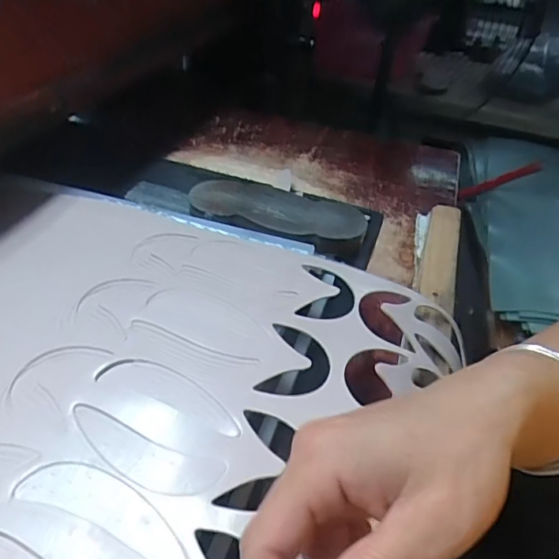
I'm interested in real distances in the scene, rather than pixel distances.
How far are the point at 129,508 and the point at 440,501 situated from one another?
17.6 centimetres

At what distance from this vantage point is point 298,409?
32.9 cm

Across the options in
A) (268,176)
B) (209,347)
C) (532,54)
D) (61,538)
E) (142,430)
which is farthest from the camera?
(532,54)

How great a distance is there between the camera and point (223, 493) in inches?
11.07

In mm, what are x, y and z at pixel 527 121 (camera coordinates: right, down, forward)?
(901, -572, 1849)

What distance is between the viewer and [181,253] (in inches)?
17.60

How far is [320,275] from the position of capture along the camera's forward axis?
44.8cm

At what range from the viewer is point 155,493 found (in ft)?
0.907

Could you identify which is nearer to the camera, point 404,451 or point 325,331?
point 404,451

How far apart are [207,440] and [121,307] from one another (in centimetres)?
13.4

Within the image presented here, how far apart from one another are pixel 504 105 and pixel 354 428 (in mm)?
1859

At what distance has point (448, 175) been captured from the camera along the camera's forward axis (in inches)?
32.89

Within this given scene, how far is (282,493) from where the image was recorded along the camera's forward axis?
0.172 meters

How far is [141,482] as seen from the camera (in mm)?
281

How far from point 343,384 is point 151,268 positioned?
188 mm

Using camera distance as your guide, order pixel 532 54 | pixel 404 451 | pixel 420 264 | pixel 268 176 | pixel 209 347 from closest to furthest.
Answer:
pixel 404 451, pixel 209 347, pixel 420 264, pixel 268 176, pixel 532 54

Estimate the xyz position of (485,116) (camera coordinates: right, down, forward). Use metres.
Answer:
(0.704, -0.556, 1.738)

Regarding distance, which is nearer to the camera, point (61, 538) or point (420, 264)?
point (61, 538)

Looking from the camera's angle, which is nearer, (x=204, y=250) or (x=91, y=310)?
(x=91, y=310)

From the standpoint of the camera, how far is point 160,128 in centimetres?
74.8

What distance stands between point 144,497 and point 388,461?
0.162 m

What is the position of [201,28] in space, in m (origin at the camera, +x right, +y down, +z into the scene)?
(-0.183, -0.590, 1.200)

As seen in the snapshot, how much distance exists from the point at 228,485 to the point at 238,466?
0.045 feet
